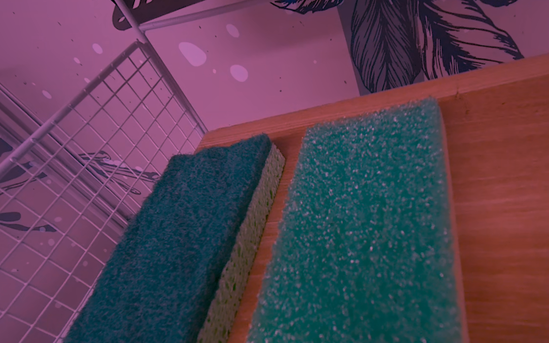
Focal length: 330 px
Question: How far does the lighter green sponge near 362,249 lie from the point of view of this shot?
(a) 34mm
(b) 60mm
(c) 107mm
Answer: c

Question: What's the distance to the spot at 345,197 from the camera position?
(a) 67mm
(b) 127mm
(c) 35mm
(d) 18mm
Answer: b

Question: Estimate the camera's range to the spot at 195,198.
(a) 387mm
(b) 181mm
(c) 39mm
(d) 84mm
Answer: b

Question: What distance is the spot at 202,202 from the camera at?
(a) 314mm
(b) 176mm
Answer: b

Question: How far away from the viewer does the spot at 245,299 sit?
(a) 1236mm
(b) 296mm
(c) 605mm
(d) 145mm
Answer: d

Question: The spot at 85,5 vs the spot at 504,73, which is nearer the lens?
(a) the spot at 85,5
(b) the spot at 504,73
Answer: b

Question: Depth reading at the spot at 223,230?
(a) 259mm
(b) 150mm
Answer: b

